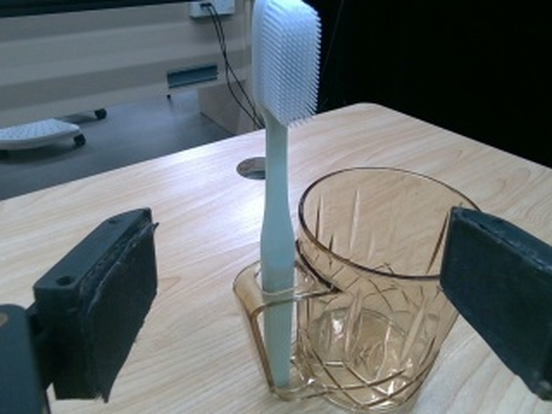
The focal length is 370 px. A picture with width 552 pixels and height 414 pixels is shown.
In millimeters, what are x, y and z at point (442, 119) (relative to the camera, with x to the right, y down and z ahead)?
(599, -315, 1374)

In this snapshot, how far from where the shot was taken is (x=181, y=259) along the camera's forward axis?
283 mm

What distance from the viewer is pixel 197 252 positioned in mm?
289

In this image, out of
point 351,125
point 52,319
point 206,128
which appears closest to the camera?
point 52,319

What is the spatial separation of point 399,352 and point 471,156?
1.132ft

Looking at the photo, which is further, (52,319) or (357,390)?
(357,390)

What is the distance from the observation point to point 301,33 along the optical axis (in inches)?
3.11

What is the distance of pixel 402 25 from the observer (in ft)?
4.529

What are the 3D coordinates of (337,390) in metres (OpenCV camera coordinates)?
(0.030, 0.090, 0.185)

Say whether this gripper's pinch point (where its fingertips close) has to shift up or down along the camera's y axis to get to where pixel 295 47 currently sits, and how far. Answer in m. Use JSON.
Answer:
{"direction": "up", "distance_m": 0.041}

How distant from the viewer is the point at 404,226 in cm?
20.2

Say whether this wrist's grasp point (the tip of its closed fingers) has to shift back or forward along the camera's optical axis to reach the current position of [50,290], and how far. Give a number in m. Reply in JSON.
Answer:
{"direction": "back", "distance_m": 0.054}

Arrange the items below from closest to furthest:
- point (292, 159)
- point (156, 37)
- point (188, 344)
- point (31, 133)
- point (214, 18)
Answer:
point (188, 344) < point (292, 159) < point (156, 37) < point (214, 18) < point (31, 133)

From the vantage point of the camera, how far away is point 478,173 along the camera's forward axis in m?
0.402

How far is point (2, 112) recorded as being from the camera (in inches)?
46.07

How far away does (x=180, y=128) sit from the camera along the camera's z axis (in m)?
1.978

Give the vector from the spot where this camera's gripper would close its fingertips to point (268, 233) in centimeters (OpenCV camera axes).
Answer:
(-0.8, 0.3, 1.4)

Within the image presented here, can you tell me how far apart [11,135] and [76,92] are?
0.615 m

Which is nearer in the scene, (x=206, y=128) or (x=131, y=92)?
(x=131, y=92)

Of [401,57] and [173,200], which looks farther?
[401,57]

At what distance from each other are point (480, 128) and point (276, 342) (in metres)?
1.340

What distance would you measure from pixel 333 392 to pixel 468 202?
111 millimetres

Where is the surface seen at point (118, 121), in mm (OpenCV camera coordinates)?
(-885, -479, 2044)

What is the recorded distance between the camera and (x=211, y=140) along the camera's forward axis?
1.841m

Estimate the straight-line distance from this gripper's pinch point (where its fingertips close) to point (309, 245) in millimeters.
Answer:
39

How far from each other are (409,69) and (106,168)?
4.276ft

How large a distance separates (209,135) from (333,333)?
1826 mm
